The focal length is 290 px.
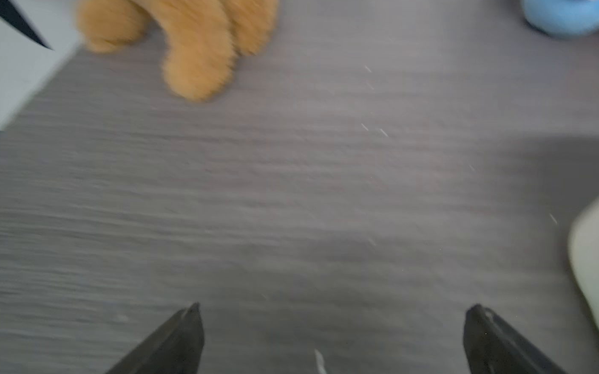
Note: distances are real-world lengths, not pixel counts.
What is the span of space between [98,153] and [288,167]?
0.13 meters

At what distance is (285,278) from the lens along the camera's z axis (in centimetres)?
15.2

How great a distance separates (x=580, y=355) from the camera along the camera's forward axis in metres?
0.13

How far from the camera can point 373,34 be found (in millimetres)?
280

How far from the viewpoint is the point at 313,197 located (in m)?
0.18

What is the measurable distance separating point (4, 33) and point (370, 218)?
354mm

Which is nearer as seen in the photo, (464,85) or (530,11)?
(464,85)

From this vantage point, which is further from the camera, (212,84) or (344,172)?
(212,84)

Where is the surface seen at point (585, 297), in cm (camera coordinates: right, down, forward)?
(14.9, 5.4, 13.8)

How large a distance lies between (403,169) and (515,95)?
133 mm

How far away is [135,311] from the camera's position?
5.91 inches

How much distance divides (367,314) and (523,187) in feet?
0.44

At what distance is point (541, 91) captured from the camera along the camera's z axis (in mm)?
224

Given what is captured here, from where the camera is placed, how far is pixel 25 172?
0.20m

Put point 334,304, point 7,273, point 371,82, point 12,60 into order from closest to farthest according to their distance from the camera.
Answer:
point 334,304, point 7,273, point 371,82, point 12,60

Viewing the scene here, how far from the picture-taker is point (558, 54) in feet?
0.82

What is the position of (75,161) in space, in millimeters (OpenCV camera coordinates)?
(-147, -17, 205)

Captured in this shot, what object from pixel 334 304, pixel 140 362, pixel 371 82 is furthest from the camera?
pixel 371 82

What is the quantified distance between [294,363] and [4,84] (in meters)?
0.31

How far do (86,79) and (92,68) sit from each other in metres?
0.01

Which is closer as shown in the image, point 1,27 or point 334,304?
point 334,304

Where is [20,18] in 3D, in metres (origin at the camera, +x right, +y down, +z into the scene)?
(-0.252, -0.145, 0.277)

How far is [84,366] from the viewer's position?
141 mm
